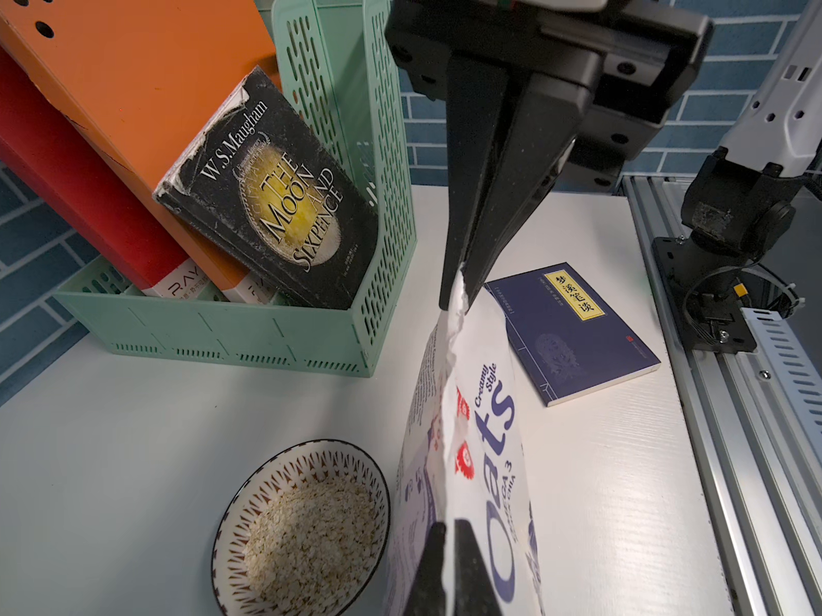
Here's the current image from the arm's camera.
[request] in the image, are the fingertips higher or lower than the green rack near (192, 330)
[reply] lower
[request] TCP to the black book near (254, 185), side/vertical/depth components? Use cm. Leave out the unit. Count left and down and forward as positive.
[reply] [16.2, -5.9, 24.3]
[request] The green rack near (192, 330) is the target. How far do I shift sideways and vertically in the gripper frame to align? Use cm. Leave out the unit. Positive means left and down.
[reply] [26.0, 6.9]
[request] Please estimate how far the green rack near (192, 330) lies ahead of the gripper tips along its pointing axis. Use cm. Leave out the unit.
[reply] 25.0
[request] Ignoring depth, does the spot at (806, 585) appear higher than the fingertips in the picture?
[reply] no
